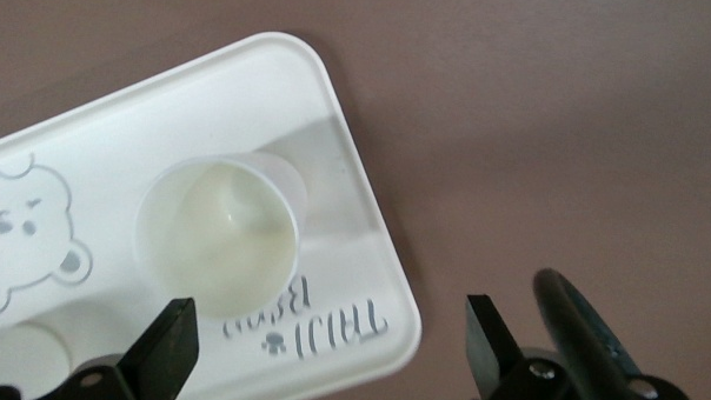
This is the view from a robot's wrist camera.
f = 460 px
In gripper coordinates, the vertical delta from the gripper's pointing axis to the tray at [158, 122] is 0.054 m up.
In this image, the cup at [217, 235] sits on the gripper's left.
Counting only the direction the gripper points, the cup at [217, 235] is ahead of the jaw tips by 0.124 m.
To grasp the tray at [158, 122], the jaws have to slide left.
